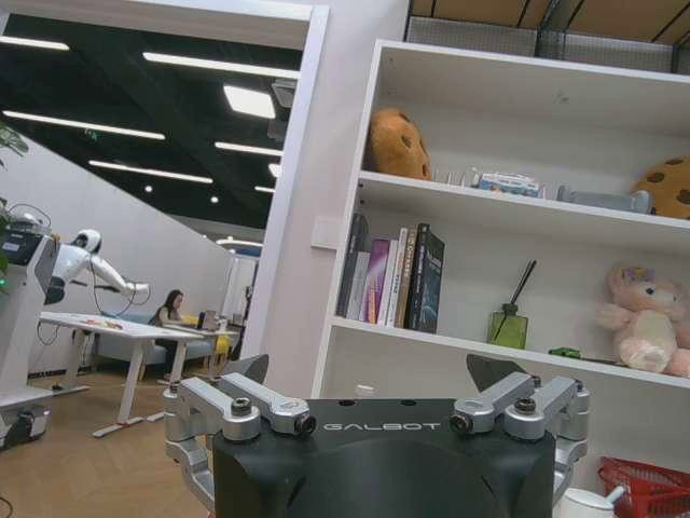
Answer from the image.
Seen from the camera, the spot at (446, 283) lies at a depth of 114.0 cm.
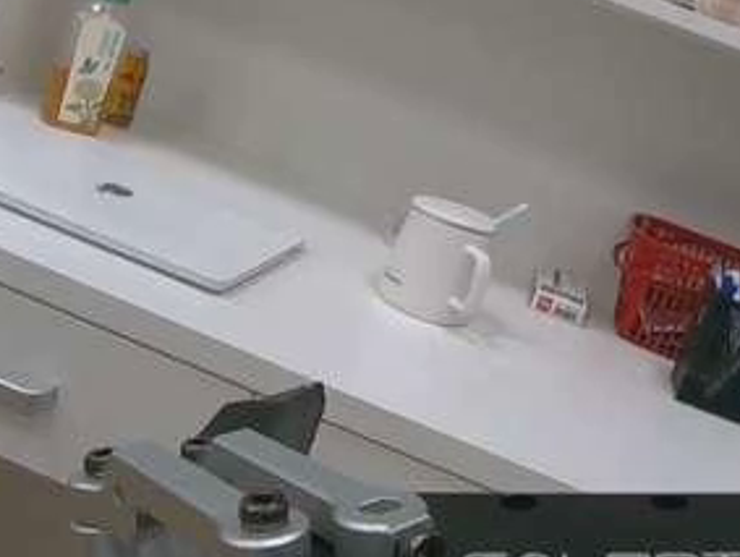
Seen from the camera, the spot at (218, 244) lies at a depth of 87.6 cm.
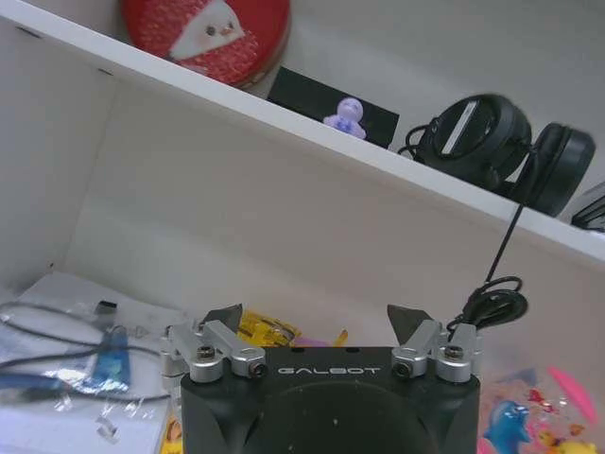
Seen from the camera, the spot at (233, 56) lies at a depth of 45.8 cm.
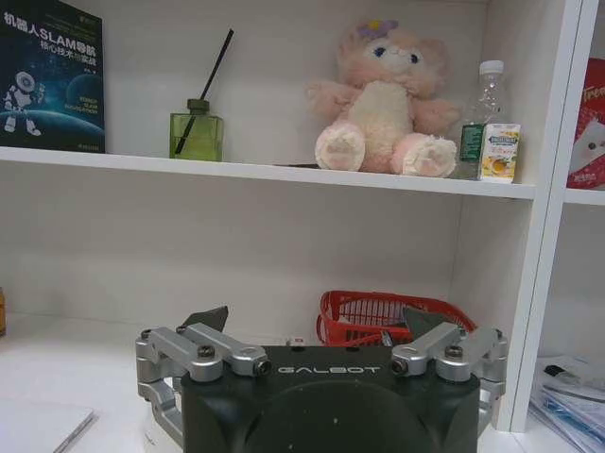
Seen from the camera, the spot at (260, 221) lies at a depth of 71.7 cm.
